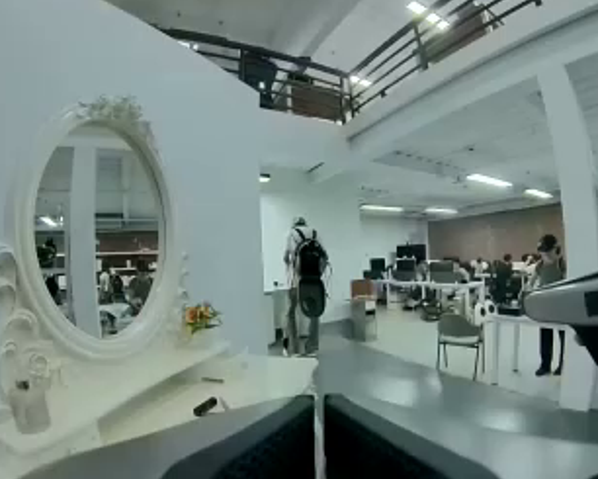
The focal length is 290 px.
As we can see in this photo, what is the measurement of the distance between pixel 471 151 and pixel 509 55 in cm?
190.9

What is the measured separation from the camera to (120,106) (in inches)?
27.93

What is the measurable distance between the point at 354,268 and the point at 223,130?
3.759m

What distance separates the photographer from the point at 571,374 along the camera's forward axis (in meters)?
1.469

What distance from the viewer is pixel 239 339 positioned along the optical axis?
123.4 centimetres

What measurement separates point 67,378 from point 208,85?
133.0cm

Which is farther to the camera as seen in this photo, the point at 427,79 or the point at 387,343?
the point at 387,343

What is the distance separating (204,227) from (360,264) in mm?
3936

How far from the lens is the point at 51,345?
1.676ft

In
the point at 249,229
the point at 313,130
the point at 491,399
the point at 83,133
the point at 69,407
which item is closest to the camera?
the point at 69,407

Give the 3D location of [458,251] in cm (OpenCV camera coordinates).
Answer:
(270.3, 18.1, 461.3)

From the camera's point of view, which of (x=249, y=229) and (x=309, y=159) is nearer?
(x=249, y=229)

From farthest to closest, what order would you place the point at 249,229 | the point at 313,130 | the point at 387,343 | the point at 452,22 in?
the point at 387,343 → the point at 313,130 → the point at 452,22 → the point at 249,229

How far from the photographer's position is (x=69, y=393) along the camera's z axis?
1.728 ft

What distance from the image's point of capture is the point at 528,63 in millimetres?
1656

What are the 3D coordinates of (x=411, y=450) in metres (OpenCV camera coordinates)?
(0.028, 0.054, 0.061)

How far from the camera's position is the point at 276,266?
4.297 m

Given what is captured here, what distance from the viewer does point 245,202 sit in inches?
55.31

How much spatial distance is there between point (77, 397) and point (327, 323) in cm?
430.3

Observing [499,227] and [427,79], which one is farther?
[499,227]

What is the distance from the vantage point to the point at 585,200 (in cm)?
136.1

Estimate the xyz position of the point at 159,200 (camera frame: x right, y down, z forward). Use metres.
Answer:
(-0.466, -0.133, 0.941)

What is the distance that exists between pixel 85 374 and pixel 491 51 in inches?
120.33
